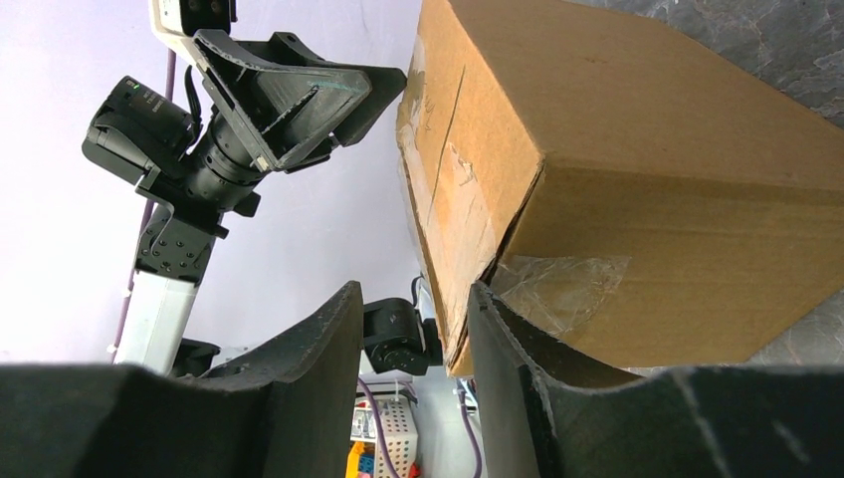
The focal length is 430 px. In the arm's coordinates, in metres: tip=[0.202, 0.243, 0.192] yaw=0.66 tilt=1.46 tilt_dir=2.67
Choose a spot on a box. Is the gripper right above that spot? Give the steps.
Box: pixel (625, 178)
Spot straight below the gripper: (787, 299)
Offset right in the image: about 0.050 m (measured parallel to the ground, though from here the point appears left of the landing spot)
Offset up in the image: about 0.026 m
Image right, in the arm's axes = (cos(yaw), sin(yaw)) = (cos(0.66), sin(0.66)) = (0.790, 0.613)
Image up, in the arm's axes = (-sin(yaw), cos(yaw)) = (-0.613, 0.790)
Move = offset right * image right + offset up * image up = 0.050 * (0.790, 0.613) + 0.026 * (-0.613, 0.790) = (0.024, 0.051) m
Target = tip + move = (0.202, 0.243) + (0.024, 0.051) = (0.226, 0.294) m
Length of the move = sqrt(0.024^2 + 0.051^2) = 0.056 m
Lined up (within 0.02 m)? 0.056 >= 0.02, so no
